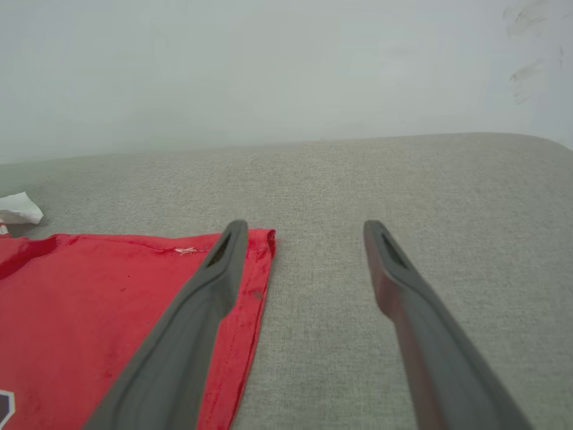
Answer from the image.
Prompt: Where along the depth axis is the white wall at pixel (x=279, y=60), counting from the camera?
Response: Around 505 mm.

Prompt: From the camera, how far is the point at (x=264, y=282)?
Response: Its depth is about 218 mm.

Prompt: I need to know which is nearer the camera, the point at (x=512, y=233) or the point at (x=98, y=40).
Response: It's the point at (x=512, y=233).

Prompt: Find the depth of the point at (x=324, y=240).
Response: 248 mm from the camera.

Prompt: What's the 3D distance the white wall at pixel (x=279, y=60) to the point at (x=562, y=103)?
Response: It's about 520 mm.

